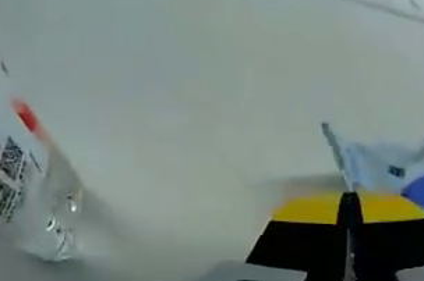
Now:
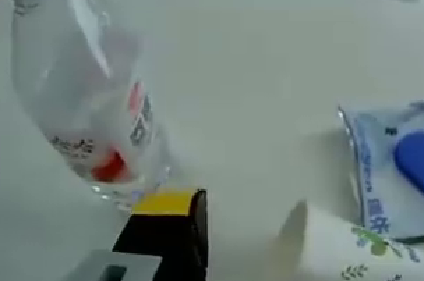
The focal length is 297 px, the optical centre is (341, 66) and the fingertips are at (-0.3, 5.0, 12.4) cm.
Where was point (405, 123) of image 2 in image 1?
[415, 163]
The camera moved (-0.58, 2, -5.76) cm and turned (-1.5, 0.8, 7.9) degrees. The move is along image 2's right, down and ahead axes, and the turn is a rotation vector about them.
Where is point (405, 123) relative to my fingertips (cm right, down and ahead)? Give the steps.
Match in image 1: (415, 163)
Lens distortion: too large to triangulate
Depth by eye ≈ 25.9 cm
Right of the camera ≈ 5.8 cm
Down from the camera ≈ 5.1 cm
From the fingertips = (right, down, depth) - fingertips = (5.8, 5.1, 25.9) - (-0.3, 5.0, 12.4) = (6.1, 0.1, 13.5) cm
Between the fingers? no
